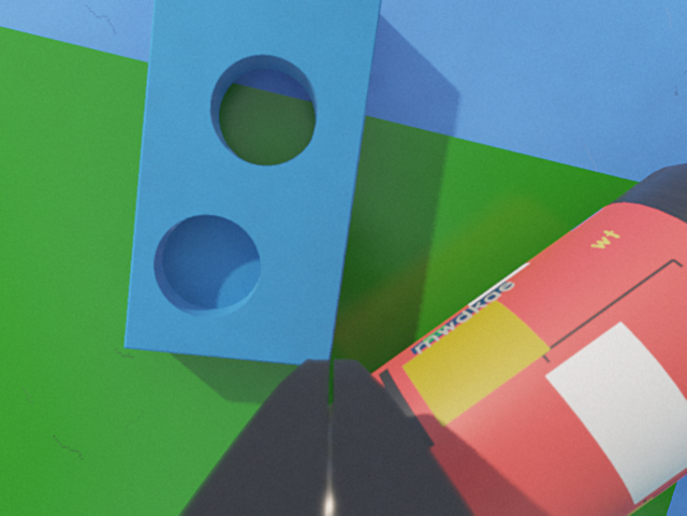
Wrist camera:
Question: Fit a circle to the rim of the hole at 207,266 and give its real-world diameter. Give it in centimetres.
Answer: 2.6

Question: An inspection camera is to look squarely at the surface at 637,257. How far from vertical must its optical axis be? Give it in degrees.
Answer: 57

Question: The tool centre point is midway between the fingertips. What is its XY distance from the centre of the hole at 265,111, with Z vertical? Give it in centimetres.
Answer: 5.2

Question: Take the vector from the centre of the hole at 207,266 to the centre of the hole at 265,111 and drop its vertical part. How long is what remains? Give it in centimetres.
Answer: 4.0

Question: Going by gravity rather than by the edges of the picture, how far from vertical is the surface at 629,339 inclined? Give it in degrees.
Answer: 53

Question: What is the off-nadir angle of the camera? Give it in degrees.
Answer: 11

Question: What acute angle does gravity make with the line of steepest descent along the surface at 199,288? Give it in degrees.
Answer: 90

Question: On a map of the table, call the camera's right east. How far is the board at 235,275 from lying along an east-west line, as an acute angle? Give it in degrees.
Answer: 82

